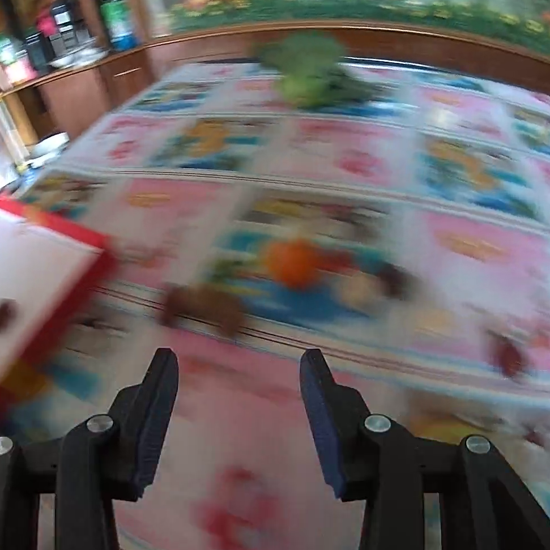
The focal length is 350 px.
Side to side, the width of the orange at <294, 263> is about 0.03 meters.
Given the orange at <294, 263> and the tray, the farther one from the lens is the tray.
